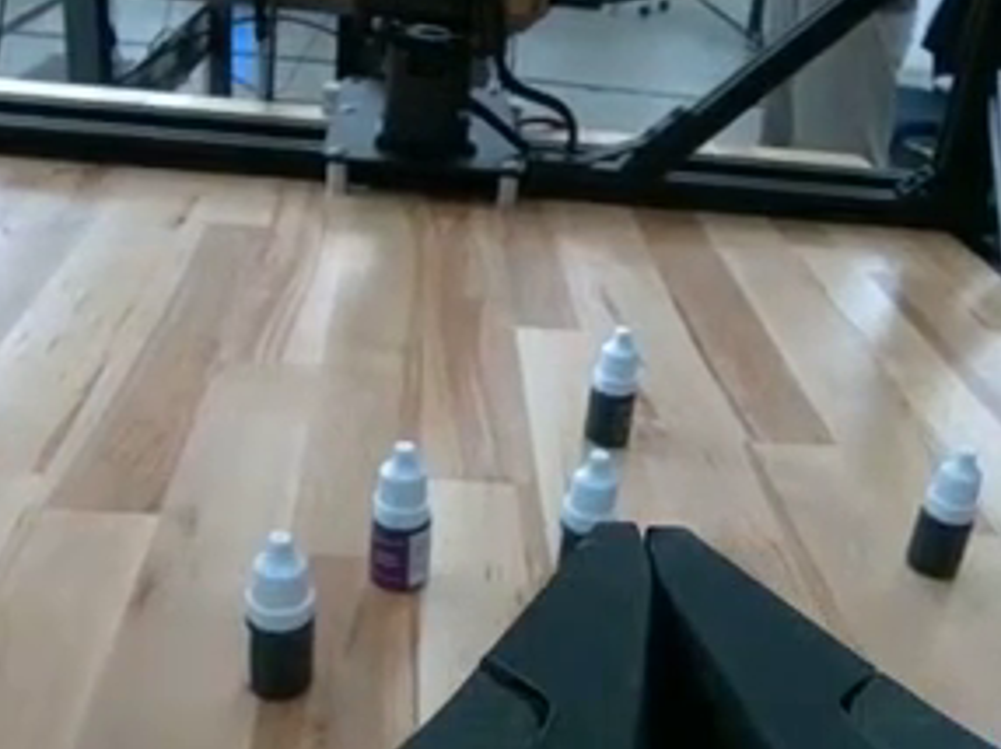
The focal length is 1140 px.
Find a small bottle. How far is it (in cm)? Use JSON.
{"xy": [400, 481], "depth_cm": 35.2}
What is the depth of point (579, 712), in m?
0.068
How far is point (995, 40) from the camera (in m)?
0.733
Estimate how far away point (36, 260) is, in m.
0.562
